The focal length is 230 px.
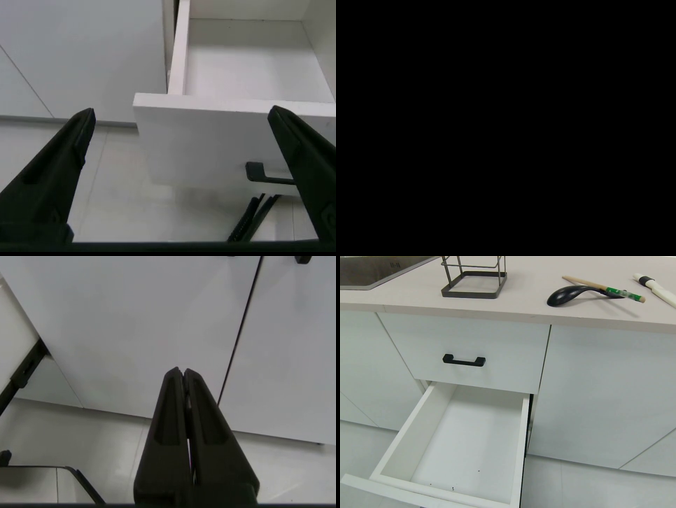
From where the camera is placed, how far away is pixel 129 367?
0.51 metres

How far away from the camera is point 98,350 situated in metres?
0.48

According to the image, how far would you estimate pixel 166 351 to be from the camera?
0.45 m

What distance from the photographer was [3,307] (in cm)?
40.4

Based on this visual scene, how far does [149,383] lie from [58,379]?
0.833ft

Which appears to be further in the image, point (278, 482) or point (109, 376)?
point (278, 482)

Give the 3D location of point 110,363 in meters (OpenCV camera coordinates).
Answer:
(-0.126, -0.039, 0.510)

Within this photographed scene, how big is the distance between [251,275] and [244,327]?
0.09 metres

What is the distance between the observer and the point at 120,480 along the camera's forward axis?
0.68 metres

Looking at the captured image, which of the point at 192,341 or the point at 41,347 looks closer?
the point at 192,341

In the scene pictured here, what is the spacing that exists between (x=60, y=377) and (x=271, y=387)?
511 mm

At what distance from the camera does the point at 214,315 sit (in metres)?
0.36

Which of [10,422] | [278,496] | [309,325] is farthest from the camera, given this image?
[10,422]

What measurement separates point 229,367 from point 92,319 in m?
0.28

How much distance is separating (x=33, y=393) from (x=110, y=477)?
0.35 meters

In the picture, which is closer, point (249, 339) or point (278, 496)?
point (249, 339)

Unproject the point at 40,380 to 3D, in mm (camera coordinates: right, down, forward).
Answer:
(-351, -2, 629)

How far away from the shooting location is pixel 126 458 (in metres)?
0.71

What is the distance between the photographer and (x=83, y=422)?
792 millimetres

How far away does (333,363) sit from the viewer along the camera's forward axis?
403mm

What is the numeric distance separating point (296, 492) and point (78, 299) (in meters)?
0.73

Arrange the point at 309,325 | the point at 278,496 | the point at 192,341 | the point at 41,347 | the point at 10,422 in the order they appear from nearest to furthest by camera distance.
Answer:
1. the point at 309,325
2. the point at 192,341
3. the point at 41,347
4. the point at 278,496
5. the point at 10,422

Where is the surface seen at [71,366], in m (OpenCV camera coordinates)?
(-0.229, -0.037, 0.544)
